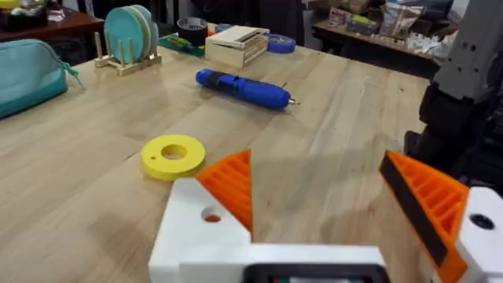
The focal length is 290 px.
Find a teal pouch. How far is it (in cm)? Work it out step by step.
Position in the image: (27, 75)
Endpoints: (38, 40), (38, 104)
Apparent span = 104 − 40 = 64 px
True span ≈ 10.8 cm
Depth = focal length × true span ÷ apparent span = 290 × 10.8 ÷ 64 = 48.9 cm
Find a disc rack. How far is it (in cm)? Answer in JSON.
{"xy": [126, 69], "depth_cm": 63.1}
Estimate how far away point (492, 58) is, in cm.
31.8
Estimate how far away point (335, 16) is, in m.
1.73
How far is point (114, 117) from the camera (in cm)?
49.5
